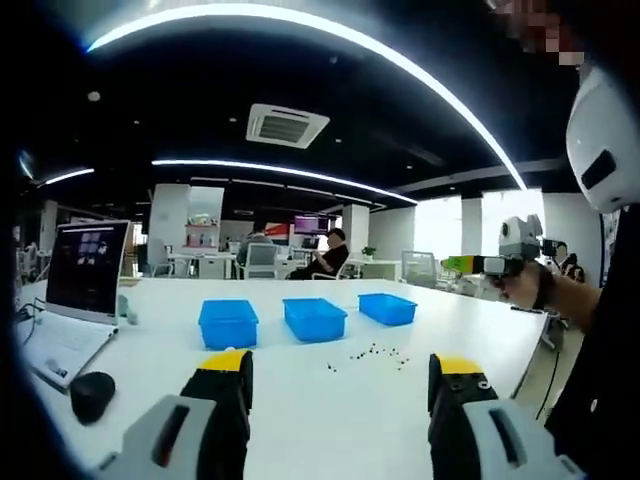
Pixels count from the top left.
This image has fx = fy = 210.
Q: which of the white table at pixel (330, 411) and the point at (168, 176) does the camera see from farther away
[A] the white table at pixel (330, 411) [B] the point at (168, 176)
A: B
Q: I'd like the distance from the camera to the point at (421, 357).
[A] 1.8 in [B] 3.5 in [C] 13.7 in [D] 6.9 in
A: C
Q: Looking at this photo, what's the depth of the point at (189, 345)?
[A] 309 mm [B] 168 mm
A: A
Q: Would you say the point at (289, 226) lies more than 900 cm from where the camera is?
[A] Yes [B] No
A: B
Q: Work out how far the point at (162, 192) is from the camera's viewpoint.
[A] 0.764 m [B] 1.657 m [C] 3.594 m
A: C
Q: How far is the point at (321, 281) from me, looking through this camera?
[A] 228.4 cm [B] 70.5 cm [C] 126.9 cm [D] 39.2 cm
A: C
